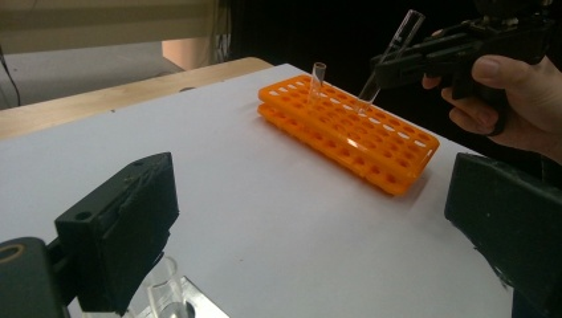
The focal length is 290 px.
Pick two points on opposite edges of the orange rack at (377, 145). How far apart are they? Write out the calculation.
Actual size ≈ 23.9 cm
Edges: (274, 84), (420, 170)
Apparent size = √((420 − 274)² + (170 − 84)²) = 169 px
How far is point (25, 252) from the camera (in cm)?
5.6
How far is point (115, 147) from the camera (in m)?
0.339
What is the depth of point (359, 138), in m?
0.365
